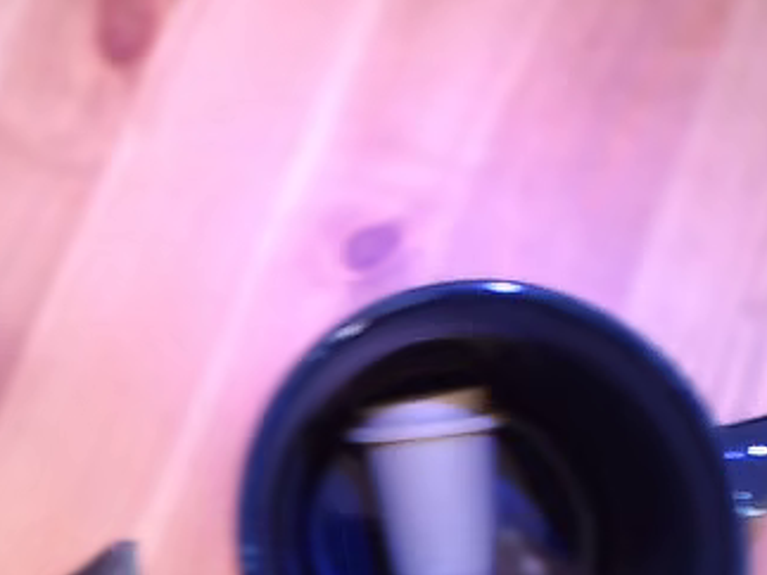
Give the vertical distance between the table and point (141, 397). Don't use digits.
zero centimetres
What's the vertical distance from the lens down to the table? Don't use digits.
twenty-seven centimetres
